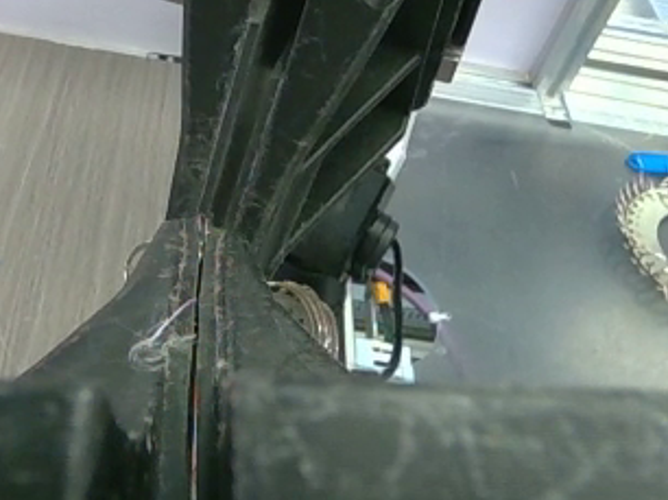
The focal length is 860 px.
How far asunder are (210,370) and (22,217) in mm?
549

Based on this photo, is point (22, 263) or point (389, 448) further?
point (22, 263)

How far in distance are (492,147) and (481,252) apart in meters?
0.130

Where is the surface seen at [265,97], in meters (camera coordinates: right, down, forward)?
(-0.014, -0.030, 0.167)

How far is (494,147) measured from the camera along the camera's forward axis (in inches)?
30.66

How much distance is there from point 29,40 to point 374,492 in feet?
2.478

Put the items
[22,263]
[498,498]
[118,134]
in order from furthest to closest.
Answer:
[118,134] → [22,263] → [498,498]

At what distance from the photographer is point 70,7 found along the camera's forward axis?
2.483 ft

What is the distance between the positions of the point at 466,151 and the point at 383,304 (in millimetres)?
200

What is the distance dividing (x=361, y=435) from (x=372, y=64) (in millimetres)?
157

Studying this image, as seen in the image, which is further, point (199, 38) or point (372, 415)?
point (199, 38)

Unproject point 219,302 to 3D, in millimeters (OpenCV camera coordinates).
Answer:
(-14, 6, 107)

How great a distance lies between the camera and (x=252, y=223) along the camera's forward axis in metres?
0.165

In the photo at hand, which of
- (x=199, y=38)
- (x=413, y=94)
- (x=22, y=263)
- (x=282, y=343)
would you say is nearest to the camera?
(x=282, y=343)

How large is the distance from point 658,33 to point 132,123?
61.0 cm

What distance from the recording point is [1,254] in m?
0.567

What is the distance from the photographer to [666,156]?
81.5 cm

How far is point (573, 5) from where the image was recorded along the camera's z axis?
2.580ft

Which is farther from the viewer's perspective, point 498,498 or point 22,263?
point 22,263

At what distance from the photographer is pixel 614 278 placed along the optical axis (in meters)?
0.710

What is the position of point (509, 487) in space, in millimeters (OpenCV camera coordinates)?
(7, 9, 36)

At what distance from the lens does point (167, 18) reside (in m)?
0.775

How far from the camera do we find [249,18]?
15.6cm
